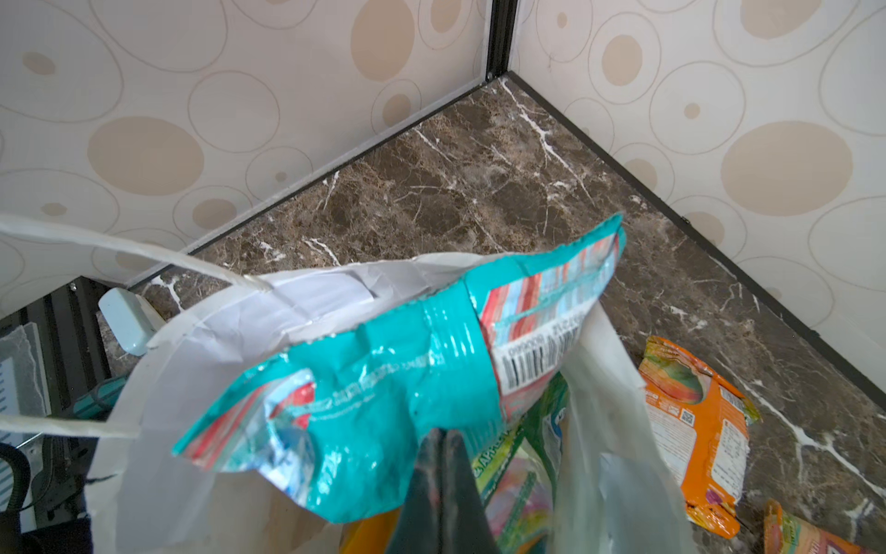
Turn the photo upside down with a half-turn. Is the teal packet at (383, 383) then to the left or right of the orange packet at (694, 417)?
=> right
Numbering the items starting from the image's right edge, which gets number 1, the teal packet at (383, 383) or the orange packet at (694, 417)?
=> the orange packet
